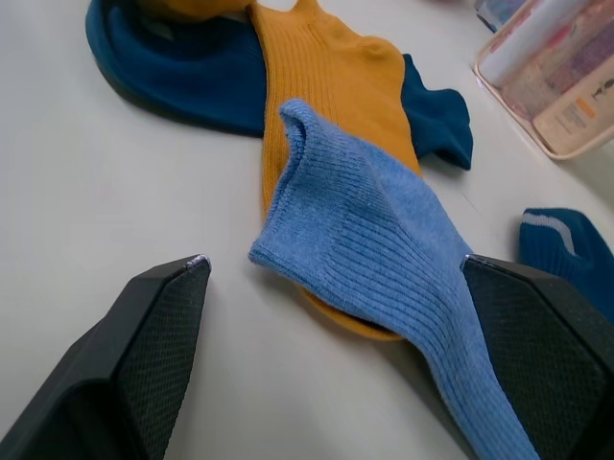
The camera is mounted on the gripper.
1. Please report the distance between the lens and the cuff located at (383, 240).
[A] 12.7cm
[B] 8.2cm
A
2. Please report the distance between the lens and the surface at (129, 349).
[A] 5.9cm
[B] 3.4cm
A
3. Please report the distance between the lens and the surface at (106, 337).
[A] 6.1cm
[B] 1.3cm
[C] 2.2cm
[D] 3.7cm
A
